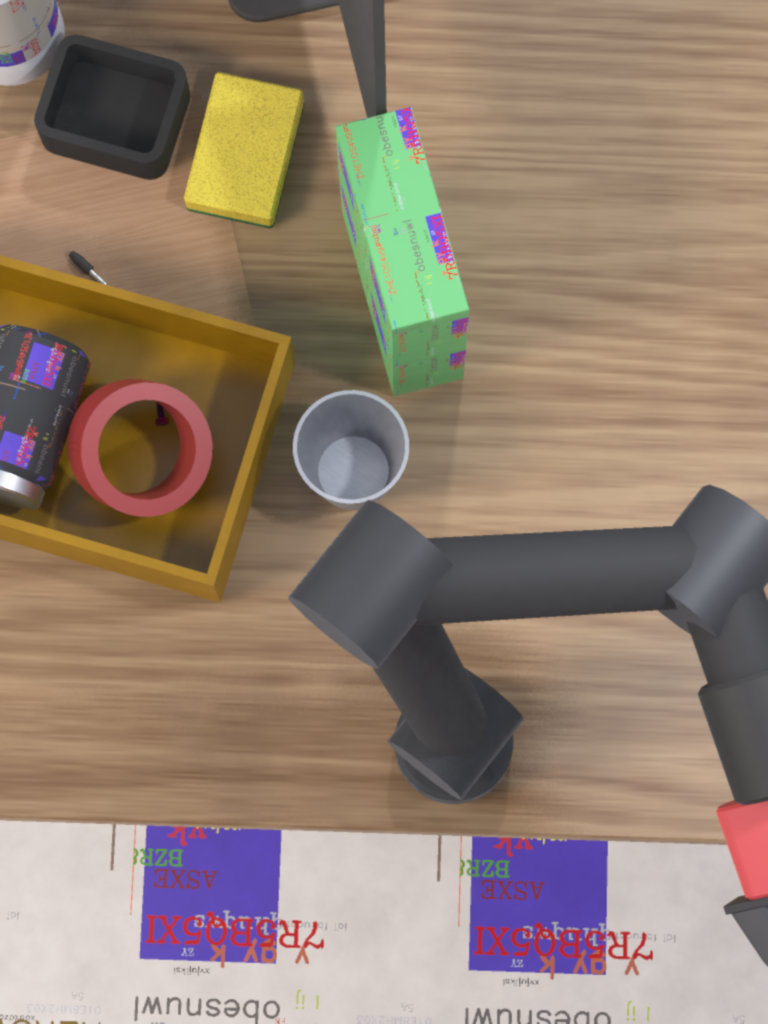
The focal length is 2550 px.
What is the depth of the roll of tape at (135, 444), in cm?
192.6
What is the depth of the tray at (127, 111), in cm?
199.3
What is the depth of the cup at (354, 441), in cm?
199.1
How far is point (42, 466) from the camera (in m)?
1.926
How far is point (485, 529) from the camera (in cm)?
198.0
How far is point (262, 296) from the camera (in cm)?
201.9
